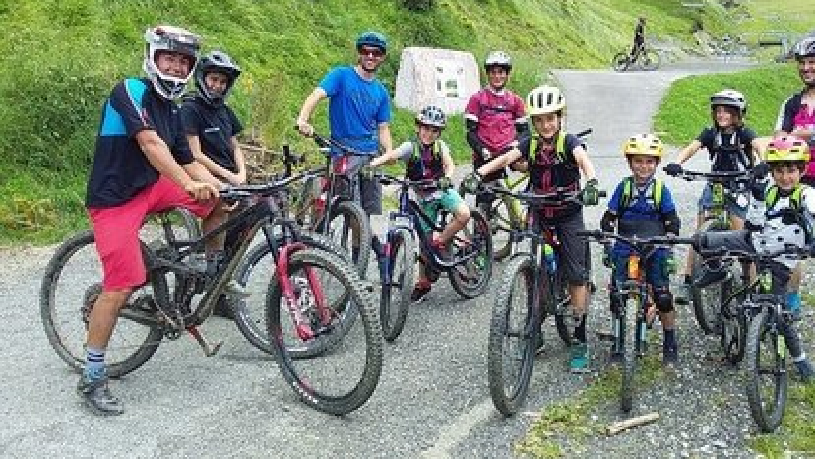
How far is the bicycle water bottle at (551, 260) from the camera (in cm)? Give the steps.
Endpoints: (548, 243), (554, 272)
True size ≈ 21.4 cm
Apparent size = √((554 - 548)² + (272 - 243)²) = 30 px
Focal length ≈ 860 px
Distance from the camera = focal length · true size / apparent size = 860 · 21.4 / 30 = 613.5 cm
